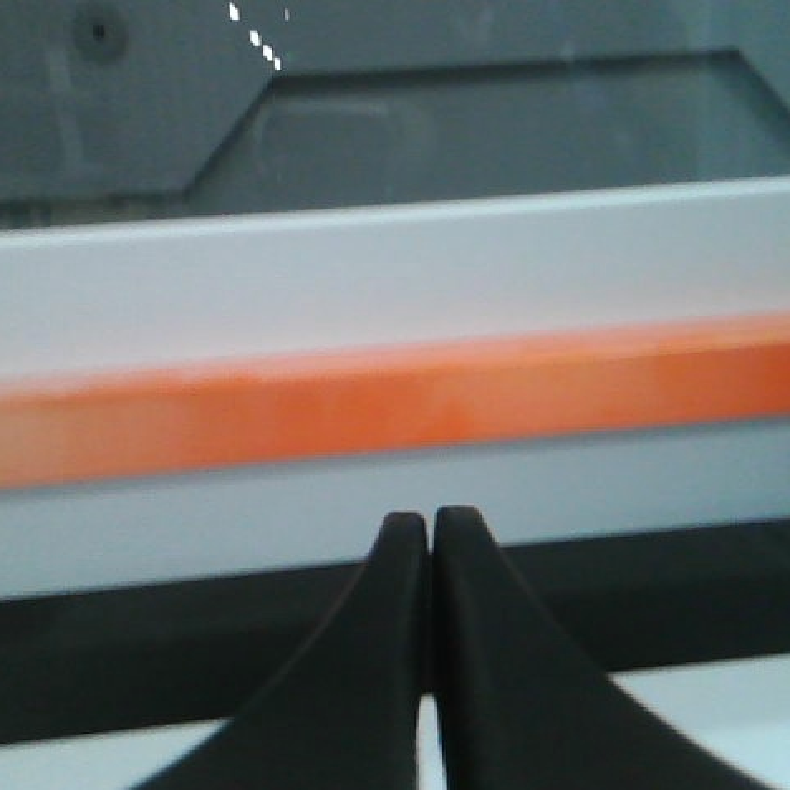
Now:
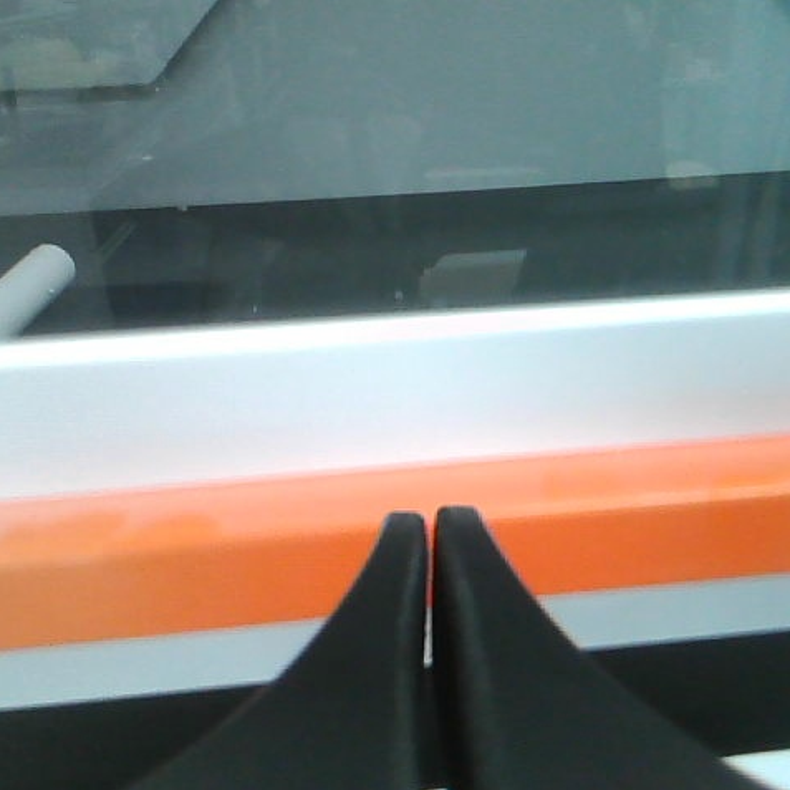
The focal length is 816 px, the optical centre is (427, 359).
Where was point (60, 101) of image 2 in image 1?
[99, 213]
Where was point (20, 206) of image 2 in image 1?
hidden
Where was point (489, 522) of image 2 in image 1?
[483, 366]
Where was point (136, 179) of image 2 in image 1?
hidden
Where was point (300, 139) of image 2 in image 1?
hidden
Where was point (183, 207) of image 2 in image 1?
hidden
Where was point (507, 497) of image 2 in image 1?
[498, 353]
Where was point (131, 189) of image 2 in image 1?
hidden
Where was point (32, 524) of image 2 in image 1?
[103, 375]
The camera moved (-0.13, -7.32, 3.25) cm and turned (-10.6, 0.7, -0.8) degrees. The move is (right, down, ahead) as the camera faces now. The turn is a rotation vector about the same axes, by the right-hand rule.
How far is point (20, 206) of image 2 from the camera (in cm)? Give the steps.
In image 1: hidden, so can't triangulate
Depth ~ 89.2 cm
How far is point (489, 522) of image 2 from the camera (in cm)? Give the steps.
In image 1: (483, 366)
Lens distortion: small
Corrected for the turn = (483, 366) rotated by (10.6, -0.7, 0.8) degrees = (475, 214)
Parallax in y = 214 - 522 = -308 px
Pixels from centre = 214 - 359 = -145 px
Depth = (focal length * move down - pixels from centre * move ahead) / parallax = (816 * (-7.32) - (-145) * 3.25) / (-308) = (-5973.12 - (-471.25)) / (-308) = -5501.87 / (-308) = 17.9 cm
